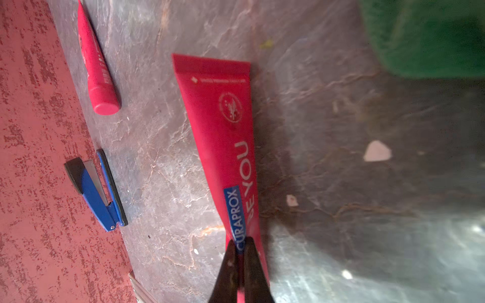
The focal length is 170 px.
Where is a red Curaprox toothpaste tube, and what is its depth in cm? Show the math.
Pixel: (105, 103)
Opposite edges: (77, 21), (109, 114)
Size in pixels = √((109 - 77)² + (114 - 21)²) = 98 px
Real size ≈ 13.2 cm
Distance = focal length · real size / size in pixels = 170 · 13.2 / 98 = 22.9 cm
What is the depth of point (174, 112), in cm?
15.7
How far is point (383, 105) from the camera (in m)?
0.067
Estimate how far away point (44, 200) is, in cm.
37.3
